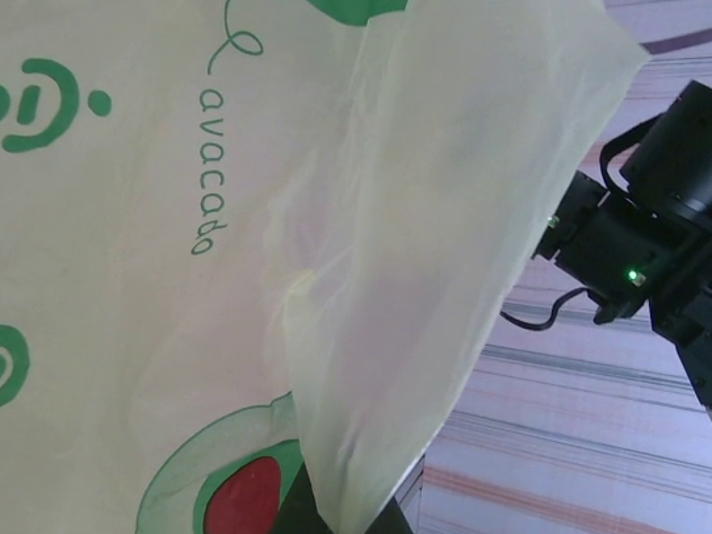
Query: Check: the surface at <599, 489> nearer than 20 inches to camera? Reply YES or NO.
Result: NO
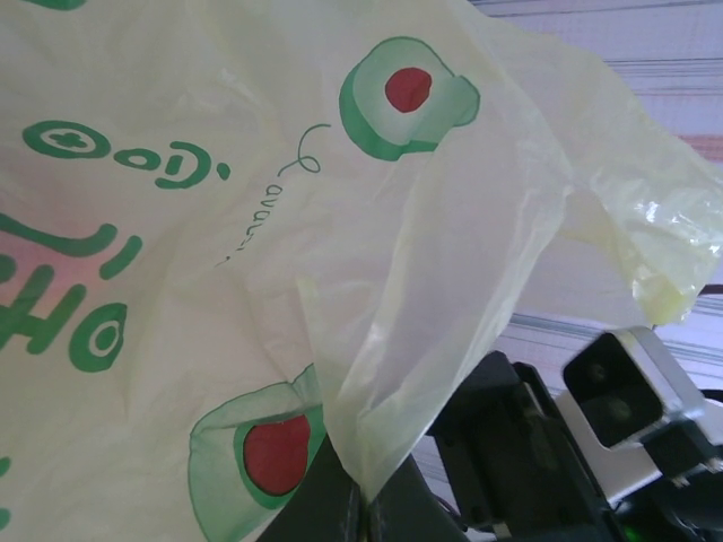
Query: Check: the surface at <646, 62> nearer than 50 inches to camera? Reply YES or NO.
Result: YES
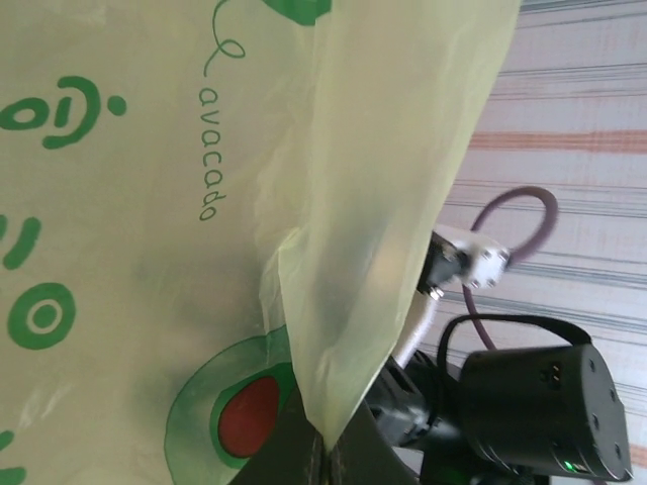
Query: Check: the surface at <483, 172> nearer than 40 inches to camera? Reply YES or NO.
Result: YES
